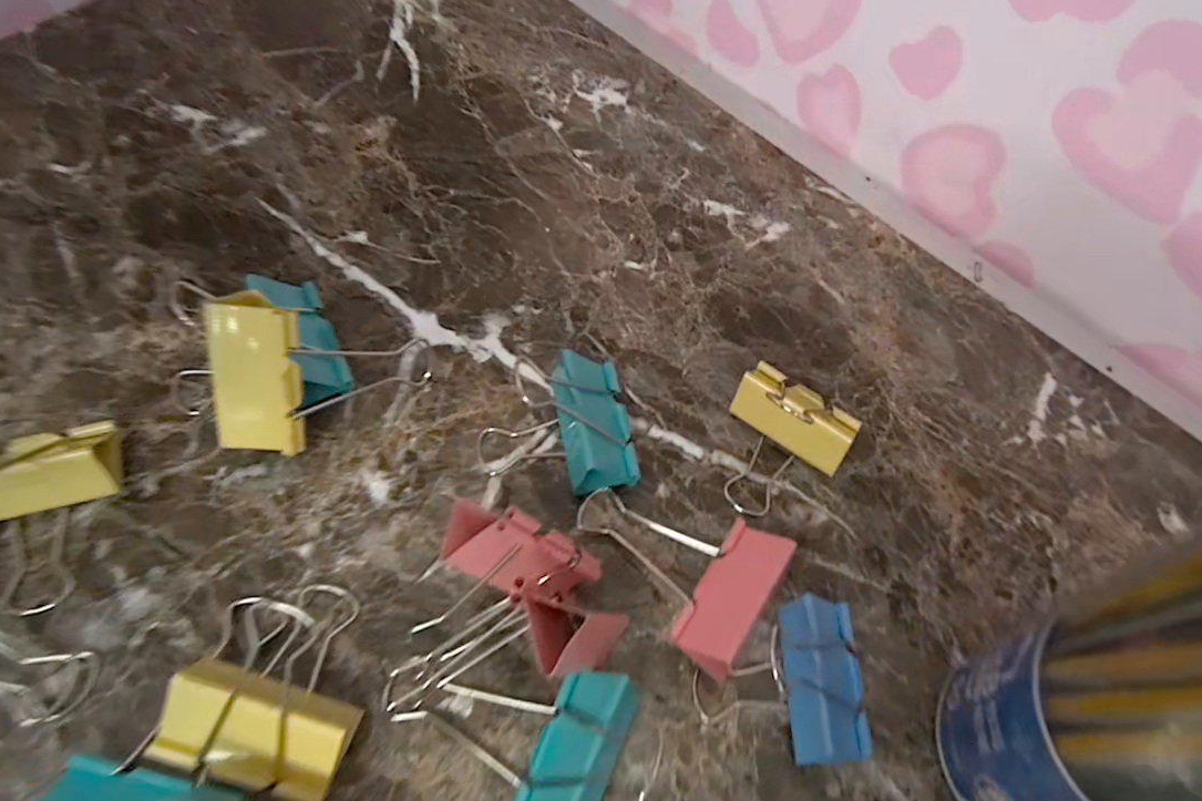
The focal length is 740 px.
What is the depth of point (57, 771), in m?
0.23
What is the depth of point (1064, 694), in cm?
20.0
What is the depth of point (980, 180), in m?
0.38
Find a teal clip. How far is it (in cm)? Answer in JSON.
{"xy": [574, 752], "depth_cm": 23.4}
